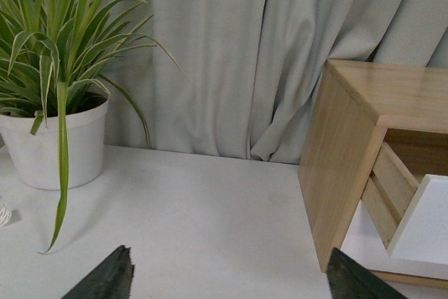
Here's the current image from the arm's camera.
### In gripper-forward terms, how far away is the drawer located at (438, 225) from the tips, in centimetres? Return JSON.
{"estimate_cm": 13.0}

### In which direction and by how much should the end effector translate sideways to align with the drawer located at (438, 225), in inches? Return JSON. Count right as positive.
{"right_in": 7.0}

